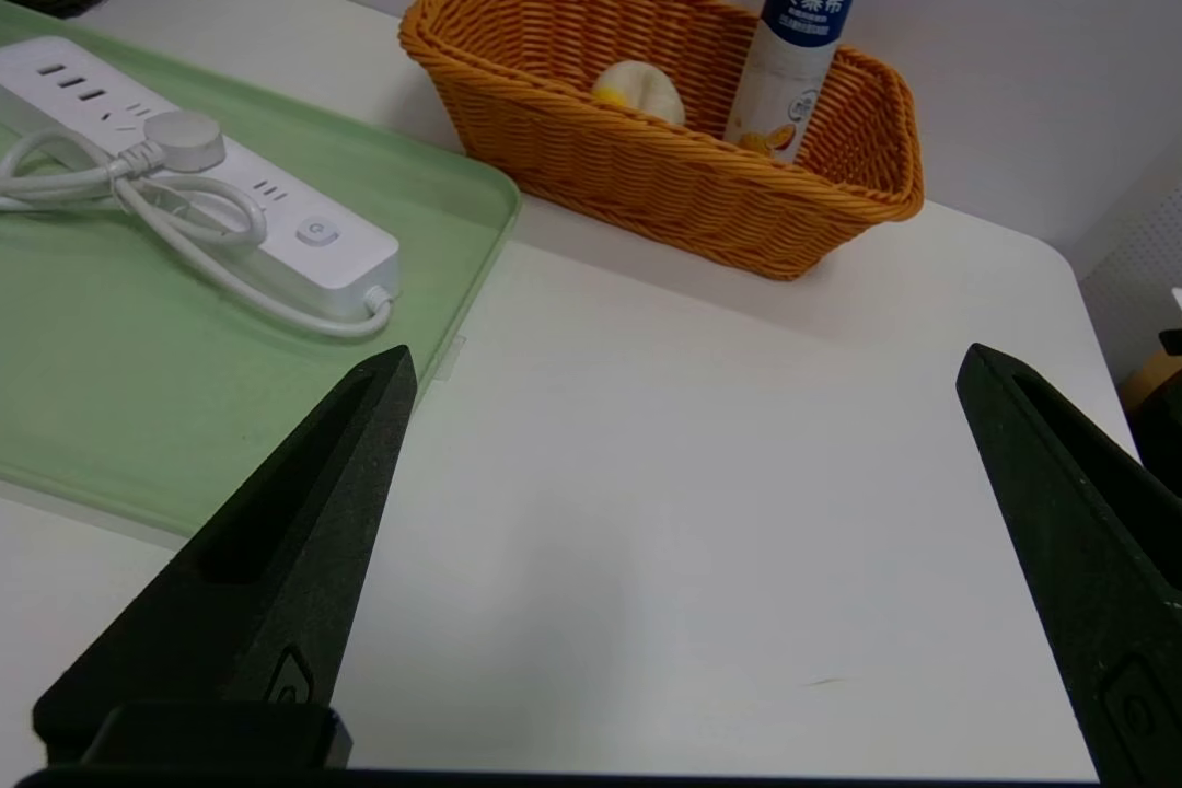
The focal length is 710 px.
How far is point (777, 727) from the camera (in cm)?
27.1
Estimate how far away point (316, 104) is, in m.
0.447
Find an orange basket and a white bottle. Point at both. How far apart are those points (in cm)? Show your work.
Orange basket: pixel (755, 211), depth ≈ 39.6 cm
White bottle: pixel (771, 67), depth ≈ 41.6 cm
Difference across the image ≈ 9.1 cm
Depth difference = 41.6 - 39.6 = 2.0 cm
Straight-line distance = √(difference across the image² + depth difference²) = √(9.1² + 2.0²) = 9.3 cm
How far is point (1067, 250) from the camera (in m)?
0.578
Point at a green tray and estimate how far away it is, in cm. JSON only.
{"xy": [114, 390], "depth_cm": 28.8}
